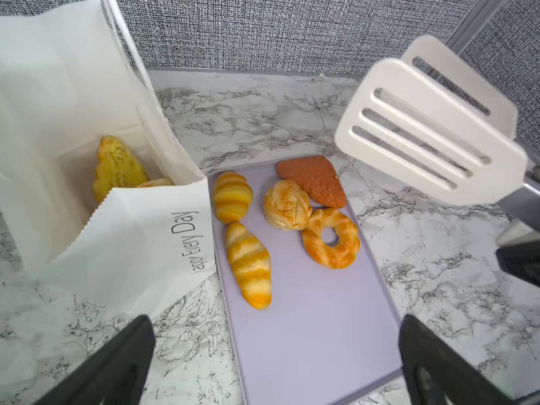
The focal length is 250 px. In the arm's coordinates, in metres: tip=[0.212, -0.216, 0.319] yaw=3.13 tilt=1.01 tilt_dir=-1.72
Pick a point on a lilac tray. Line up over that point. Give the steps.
Lilac tray: pixel (314, 347)
Spot straight below the gripper: (224, 339)
Gap right in the picture ≈ 0.133 m
Gap up in the picture ≈ -0.011 m
Picture right, in the arm's axes = (cos(yaw), sin(yaw)) = (cos(3.13), sin(3.13)) = (-1.000, 0.012)
Picture up, in the arm's axes = (-sin(yaw), cos(yaw)) = (-0.012, -1.000)
Move = gap right × picture right + gap up × picture up = 0.133 × (-1.000, 0.012) + (-0.011) × (-0.012, -1.000) = (-0.133, 0.013) m
New position = tip + move = (0.212, -0.216) + (-0.133, 0.013) = (0.079, -0.203) m
Distance to move = √((-0.133)² + 0.013²) = 0.134 m
Lined up before the move (within 0.02 m)? 0.134 ≥ 0.02, so no
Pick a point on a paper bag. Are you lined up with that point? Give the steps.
Paper bag: pixel (54, 90)
Spot straight below the gripper: (224, 339)
Gap right in the picture ≈ -0.203 m
Gap up in the picture ≈ 0.207 m
Picture right, in the arm's axes = (cos(yaw), sin(yaw)) = (cos(3.13), sin(3.13)) = (-1.000, 0.012)
Picture up, in the arm's axes = (-sin(yaw), cos(yaw)) = (-0.012, -1.000)
Move = gap right × picture right + gap up × picture up = -0.203 × (-1.000, 0.012) + 0.207 × (-0.012, -1.000) = (0.201, -0.209) m
New position = tip + move = (0.212, -0.216) + (0.201, -0.209) = (0.413, -0.425) m
Distance to move = √(0.201² + (-0.209)²) = 0.290 m
Lined up (within 0.02 m)? 0.290 ≥ 0.02, so no
